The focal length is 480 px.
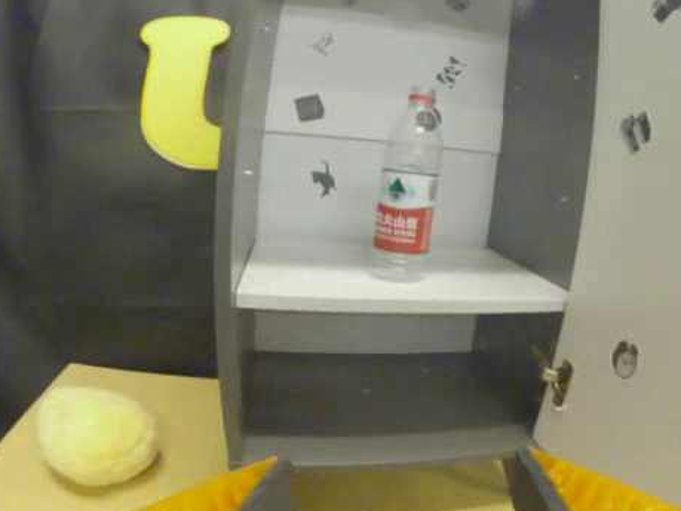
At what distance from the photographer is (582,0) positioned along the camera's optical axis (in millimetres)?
439

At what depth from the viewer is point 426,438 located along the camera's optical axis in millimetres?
533

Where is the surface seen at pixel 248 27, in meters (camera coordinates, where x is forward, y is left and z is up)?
(0.366, 0.087, 0.223)

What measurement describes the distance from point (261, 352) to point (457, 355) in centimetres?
31.8

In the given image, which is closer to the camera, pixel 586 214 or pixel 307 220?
pixel 586 214

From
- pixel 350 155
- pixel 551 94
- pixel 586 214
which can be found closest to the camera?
pixel 586 214

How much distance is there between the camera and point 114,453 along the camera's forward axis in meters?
0.530

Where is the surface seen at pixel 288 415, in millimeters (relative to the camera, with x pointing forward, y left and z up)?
(572, 71, -230)

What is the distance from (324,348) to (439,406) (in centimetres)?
22.0

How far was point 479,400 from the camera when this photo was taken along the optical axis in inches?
24.35

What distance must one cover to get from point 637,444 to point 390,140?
0.444 meters

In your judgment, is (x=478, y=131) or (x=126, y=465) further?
(x=478, y=131)

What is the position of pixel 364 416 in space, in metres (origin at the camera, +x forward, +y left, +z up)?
(0.580, -0.026, -0.236)

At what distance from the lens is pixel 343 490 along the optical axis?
1.991 feet

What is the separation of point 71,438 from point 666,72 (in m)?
0.812

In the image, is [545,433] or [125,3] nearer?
[545,433]

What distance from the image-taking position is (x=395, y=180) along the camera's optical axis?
50.3cm

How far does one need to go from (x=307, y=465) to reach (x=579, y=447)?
0.298 m

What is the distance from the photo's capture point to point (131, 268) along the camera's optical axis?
2.707 feet

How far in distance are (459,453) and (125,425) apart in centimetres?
43.5

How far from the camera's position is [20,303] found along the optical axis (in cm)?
79.8

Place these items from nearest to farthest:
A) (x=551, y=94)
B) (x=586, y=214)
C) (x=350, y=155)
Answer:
(x=586, y=214)
(x=551, y=94)
(x=350, y=155)

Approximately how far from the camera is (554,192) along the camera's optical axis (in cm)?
54.3
